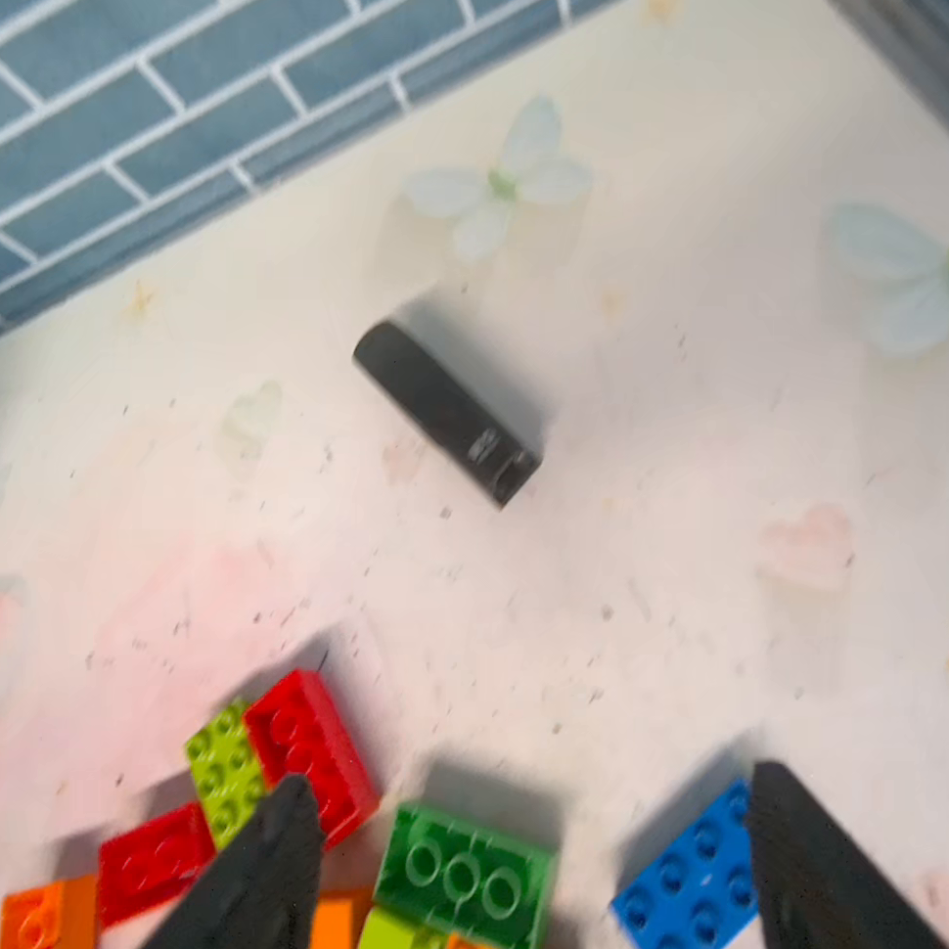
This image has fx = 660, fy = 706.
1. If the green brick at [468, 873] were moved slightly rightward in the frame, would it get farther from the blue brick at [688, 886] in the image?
no
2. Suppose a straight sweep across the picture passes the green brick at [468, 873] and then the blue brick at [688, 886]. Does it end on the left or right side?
right
